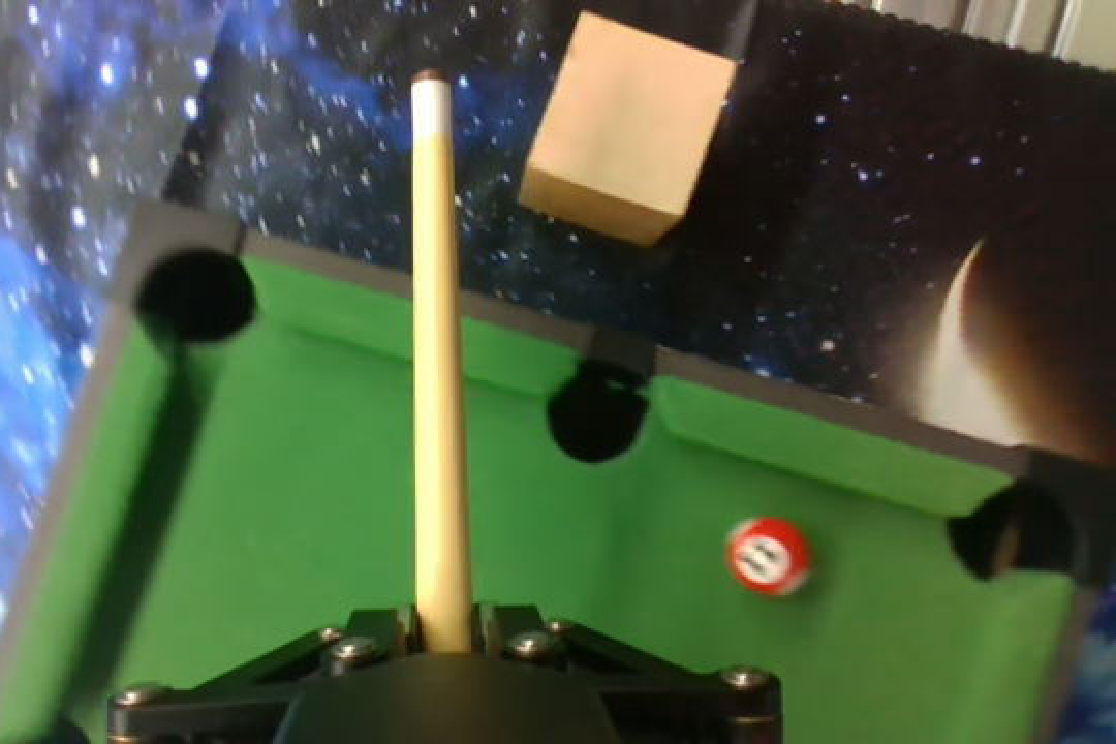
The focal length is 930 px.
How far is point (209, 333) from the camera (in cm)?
33.0
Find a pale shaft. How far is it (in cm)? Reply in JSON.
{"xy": [437, 329], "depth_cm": 18.6}
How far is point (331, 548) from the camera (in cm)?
32.4
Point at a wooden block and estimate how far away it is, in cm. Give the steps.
Location: (629, 125)
Edges: (548, 104), (704, 160)
Span in the image = √((704 − 548)² + (160 − 104)²) = 166 px
Real span ≈ 5.7 cm
Depth = focal length × real span ÷ span in the image = 930 × 5.7 ÷ 166 = 31.9 cm
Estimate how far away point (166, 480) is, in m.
0.324
